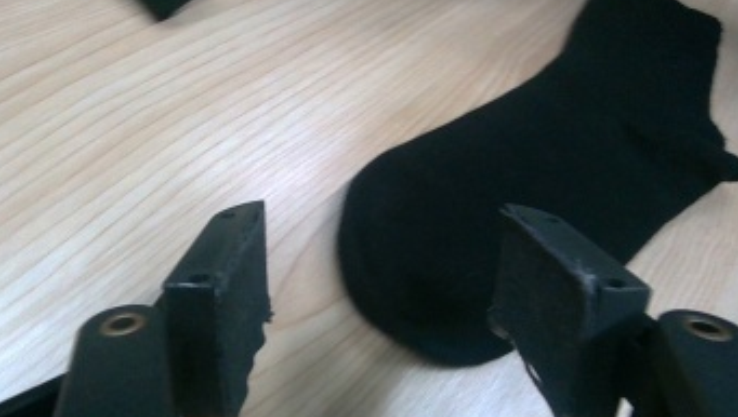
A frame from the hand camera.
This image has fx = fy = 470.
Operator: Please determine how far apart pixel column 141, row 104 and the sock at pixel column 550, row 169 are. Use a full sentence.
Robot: Measured point to point, pixel column 141, row 104 and the sock at pixel column 550, row 169 are 5.9 inches apart.
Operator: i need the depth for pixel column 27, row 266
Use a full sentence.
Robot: The picture puts pixel column 27, row 266 at a depth of 4.6 inches.
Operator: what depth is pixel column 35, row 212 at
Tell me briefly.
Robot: Pixel column 35, row 212 sits 4.9 inches from the camera.
